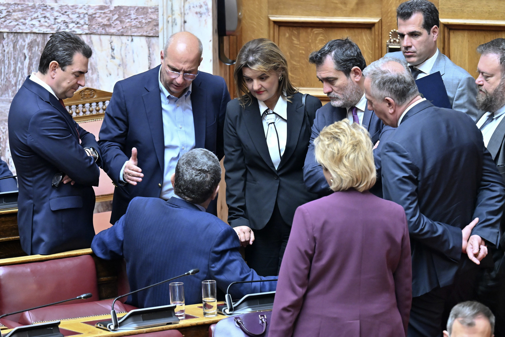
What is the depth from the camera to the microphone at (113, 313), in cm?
1980.0
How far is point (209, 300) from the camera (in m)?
19.771
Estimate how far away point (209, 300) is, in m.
19.771
